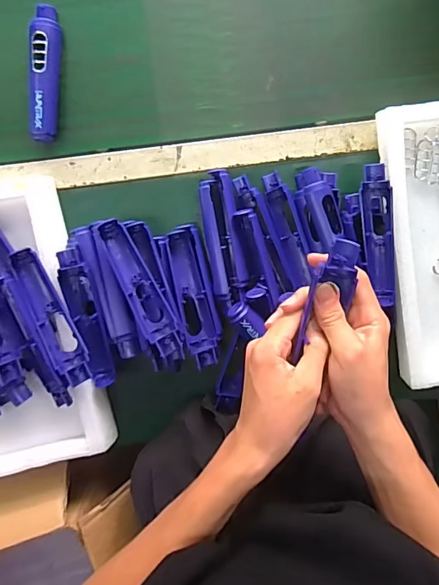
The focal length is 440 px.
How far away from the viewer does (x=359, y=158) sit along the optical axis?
55.9 centimetres

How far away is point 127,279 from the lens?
0.556 m

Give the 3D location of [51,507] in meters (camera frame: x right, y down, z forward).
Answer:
(-0.207, 0.263, 0.639)

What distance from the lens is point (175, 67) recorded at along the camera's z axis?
560mm

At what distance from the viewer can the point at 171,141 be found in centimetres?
59.3

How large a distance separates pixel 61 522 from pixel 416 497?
45.9 cm

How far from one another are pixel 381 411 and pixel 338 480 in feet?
0.396

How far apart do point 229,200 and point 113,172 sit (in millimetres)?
161

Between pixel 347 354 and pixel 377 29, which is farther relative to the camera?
pixel 377 29

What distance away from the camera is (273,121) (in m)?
0.562

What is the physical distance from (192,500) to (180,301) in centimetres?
24.7

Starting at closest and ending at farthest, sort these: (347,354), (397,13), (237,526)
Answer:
(347,354), (237,526), (397,13)

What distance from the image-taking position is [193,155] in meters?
0.569

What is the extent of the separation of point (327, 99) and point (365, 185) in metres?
0.141

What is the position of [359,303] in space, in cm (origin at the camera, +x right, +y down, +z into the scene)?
(12.1, 0.7, 36.8)

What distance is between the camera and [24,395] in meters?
0.597

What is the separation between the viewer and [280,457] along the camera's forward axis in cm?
36.2

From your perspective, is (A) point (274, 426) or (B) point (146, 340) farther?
(B) point (146, 340)

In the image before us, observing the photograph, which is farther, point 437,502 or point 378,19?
point 378,19

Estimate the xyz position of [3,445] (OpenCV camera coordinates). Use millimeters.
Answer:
(-276, 190, 651)

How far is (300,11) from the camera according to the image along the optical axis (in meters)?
0.519

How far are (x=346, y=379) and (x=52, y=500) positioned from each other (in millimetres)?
466

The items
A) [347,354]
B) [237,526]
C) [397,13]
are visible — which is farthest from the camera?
[397,13]
